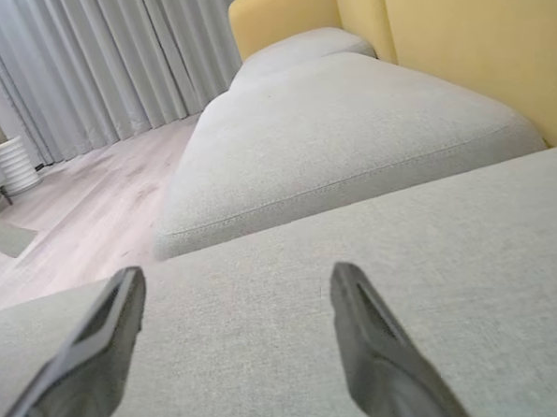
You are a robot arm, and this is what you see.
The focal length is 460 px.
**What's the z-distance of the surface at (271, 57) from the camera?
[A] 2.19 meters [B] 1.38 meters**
[A]

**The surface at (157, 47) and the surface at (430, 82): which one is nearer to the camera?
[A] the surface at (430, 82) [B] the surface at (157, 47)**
[A]

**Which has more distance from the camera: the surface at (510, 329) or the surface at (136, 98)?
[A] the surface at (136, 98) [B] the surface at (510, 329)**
[A]

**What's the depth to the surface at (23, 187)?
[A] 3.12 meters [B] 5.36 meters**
[A]

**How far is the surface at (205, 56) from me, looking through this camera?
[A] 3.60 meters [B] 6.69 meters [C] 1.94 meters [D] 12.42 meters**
[A]

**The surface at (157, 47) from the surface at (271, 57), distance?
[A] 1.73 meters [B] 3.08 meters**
[A]

